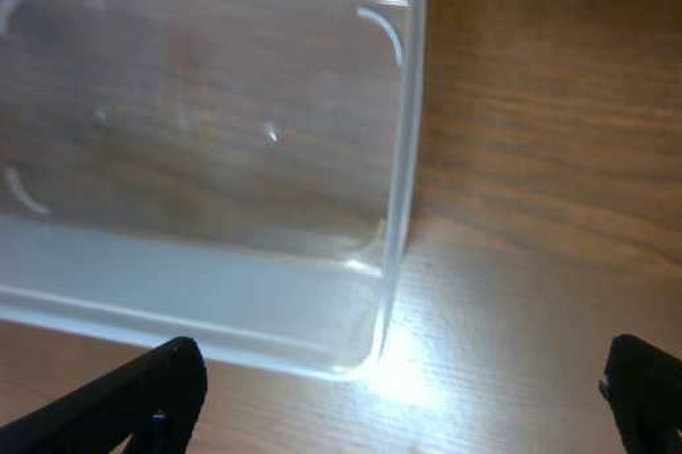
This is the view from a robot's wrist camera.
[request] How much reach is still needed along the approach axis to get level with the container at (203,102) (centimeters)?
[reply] 20.2
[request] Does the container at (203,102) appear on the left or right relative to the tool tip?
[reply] left
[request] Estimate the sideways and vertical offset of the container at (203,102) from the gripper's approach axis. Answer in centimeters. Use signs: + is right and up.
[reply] -12.3, 2.4
